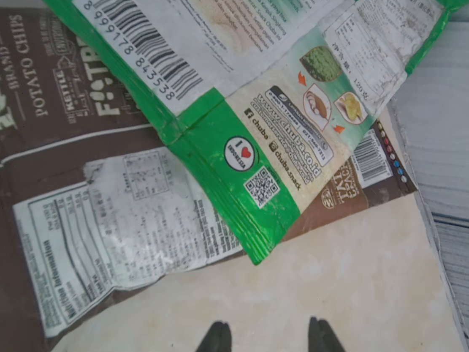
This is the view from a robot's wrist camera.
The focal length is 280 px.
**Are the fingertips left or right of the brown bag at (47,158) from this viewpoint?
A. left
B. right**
B. right

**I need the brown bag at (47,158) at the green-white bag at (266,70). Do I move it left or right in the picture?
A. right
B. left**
A. right

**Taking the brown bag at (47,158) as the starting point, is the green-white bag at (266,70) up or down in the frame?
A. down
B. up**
B. up

